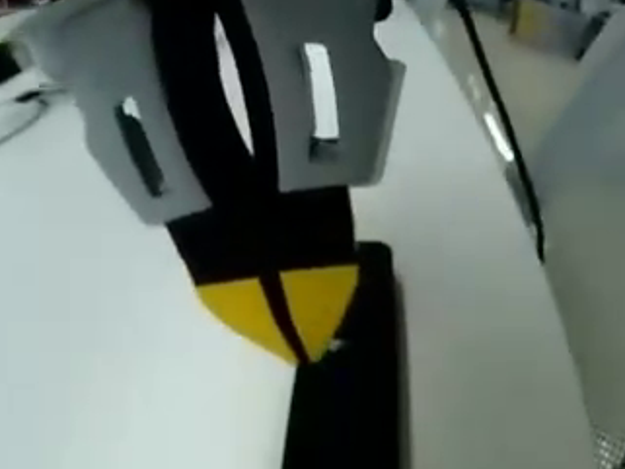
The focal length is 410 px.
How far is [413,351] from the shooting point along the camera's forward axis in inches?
6.36

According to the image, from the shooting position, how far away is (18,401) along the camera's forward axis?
0.147 meters

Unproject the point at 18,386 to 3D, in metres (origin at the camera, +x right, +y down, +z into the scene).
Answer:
(-0.146, 0.067, 0.154)

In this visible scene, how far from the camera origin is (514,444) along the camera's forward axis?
0.404 feet

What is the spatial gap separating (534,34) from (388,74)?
16.806 ft

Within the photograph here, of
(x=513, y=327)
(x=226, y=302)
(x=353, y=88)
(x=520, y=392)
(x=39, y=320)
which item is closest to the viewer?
(x=353, y=88)

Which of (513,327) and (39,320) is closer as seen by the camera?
(513,327)

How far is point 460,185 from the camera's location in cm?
26.1

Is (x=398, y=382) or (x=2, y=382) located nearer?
(x=398, y=382)

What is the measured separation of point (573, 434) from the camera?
12.2 cm

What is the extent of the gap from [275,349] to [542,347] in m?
0.116

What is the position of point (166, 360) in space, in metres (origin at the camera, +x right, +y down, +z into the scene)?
(-0.064, 0.053, 0.165)

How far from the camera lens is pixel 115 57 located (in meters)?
0.079

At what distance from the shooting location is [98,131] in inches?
3.55

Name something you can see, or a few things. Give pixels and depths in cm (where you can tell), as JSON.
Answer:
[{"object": "slim black remote", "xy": [343, 415], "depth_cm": 12.5}, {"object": "black cable", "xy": [499, 104]}]

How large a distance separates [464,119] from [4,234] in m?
0.403

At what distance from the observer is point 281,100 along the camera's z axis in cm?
8.7

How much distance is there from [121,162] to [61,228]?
0.207 metres
